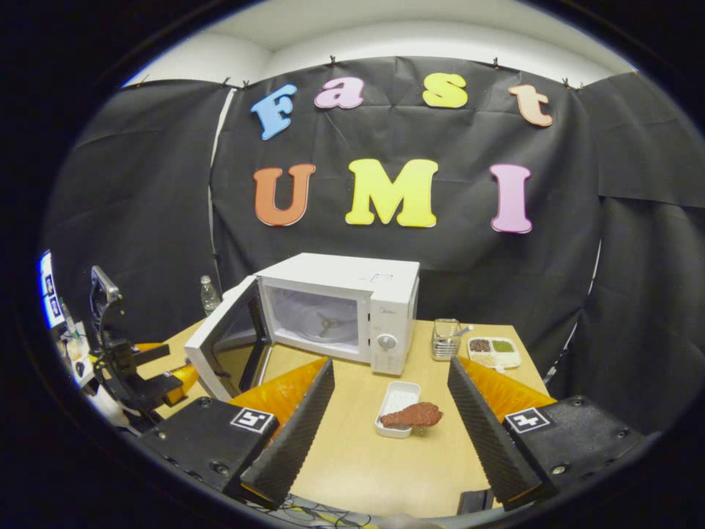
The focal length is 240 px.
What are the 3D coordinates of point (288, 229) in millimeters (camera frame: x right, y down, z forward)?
(-292, -179, 1033)

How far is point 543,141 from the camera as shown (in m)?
0.568

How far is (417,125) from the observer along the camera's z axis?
2.541 feet

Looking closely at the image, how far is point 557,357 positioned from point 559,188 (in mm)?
929

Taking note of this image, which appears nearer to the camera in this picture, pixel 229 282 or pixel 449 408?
pixel 449 408

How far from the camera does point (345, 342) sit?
0.657 metres

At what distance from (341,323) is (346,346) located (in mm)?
112

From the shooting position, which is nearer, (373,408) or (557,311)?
(373,408)

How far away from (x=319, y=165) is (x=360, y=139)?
0.216 metres

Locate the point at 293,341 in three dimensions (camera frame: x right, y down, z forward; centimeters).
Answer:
(-18.6, 26.2, 66.8)

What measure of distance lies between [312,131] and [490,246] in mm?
929

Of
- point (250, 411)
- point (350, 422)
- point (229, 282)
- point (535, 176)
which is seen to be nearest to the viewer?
point (250, 411)

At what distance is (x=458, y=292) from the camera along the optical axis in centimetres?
86.3

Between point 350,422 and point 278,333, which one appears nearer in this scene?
point 350,422

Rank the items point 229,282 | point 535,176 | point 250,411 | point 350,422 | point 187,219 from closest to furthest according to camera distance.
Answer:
point 250,411
point 350,422
point 535,176
point 187,219
point 229,282

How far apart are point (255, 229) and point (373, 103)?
0.849 metres

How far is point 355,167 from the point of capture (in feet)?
2.953

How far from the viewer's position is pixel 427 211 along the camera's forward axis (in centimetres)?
85.2

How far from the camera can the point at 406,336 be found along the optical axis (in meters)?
0.494

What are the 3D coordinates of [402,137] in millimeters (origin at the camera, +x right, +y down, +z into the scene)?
(185, -593, 812)

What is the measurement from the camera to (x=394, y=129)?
81.1 centimetres

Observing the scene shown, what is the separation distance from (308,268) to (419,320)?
1.562 ft

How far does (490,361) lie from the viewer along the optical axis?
54.0 cm
